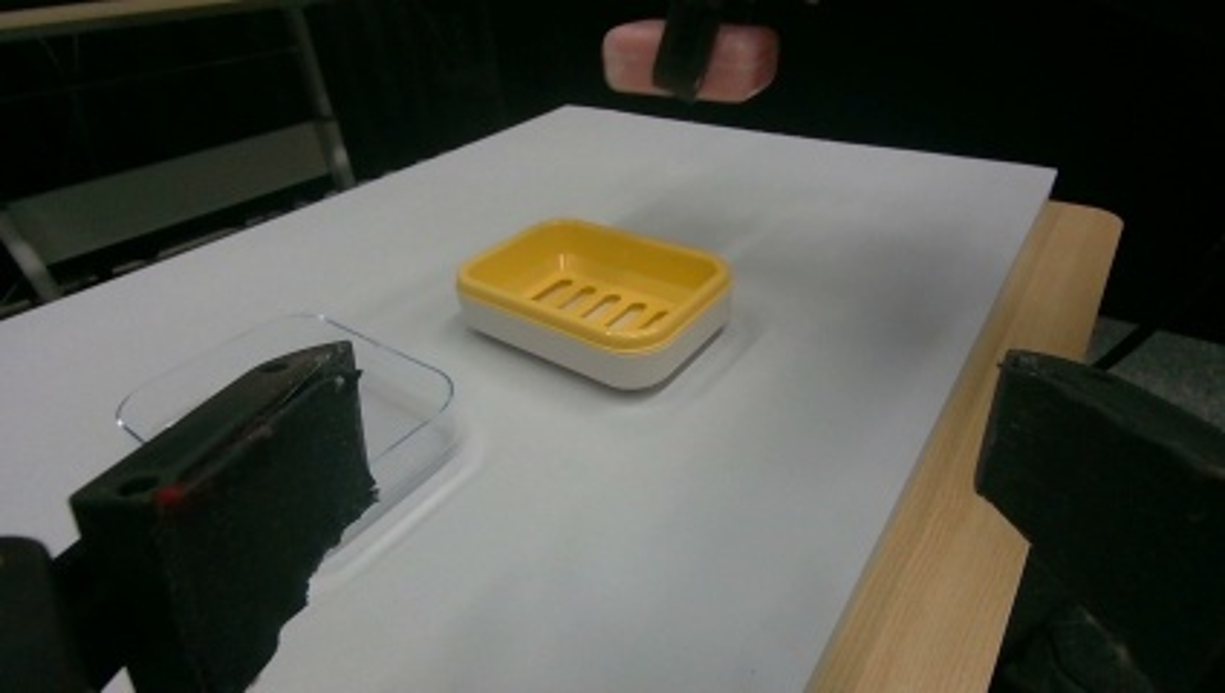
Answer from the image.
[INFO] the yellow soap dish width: 13.8 centimeters
